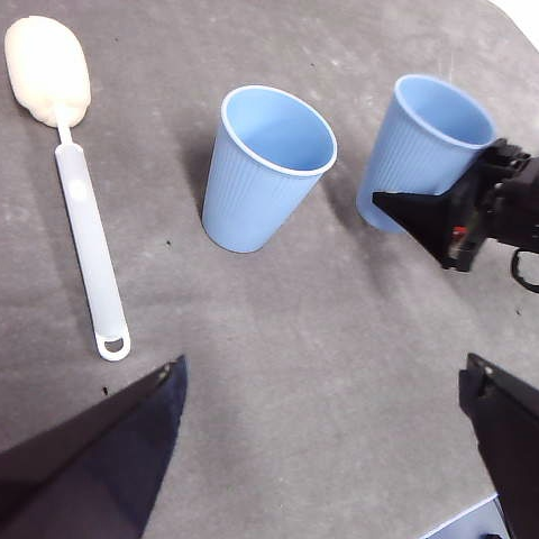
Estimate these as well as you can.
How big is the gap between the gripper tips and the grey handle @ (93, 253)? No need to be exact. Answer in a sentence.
Measured at the fingertips, my distance to the grey handle @ (93, 253) is 25cm.
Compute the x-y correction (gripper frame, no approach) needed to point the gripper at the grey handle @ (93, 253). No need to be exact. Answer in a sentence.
The alignment correction needed for the grey handle @ (93, 253) in the gripper's own frame is 15cm to the left and 3cm down.
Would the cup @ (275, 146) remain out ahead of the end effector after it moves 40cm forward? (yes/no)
no
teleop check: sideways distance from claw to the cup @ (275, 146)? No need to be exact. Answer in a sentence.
Measured left/right from the fingertips, the cup @ (275, 146) sits 4cm to the left.
